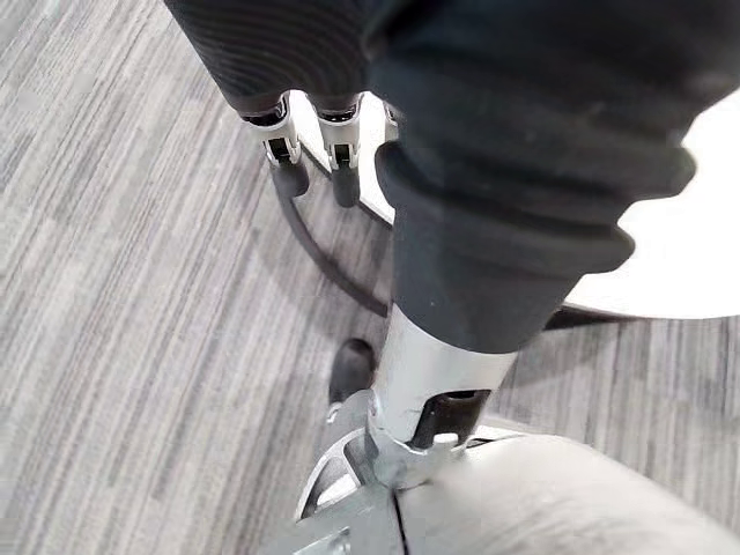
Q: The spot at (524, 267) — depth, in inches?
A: Approximately 3.6 inches.
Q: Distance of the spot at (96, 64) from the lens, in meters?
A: Depth: 0.622 meters.
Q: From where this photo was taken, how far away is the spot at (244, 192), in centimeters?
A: The depth is 59.8 centimeters.
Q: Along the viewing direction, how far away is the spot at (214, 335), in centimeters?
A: About 55.0 centimeters from the camera.
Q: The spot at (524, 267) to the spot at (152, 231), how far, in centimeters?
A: Around 64.0 centimeters.
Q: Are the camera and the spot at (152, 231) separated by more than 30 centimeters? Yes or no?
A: Yes.
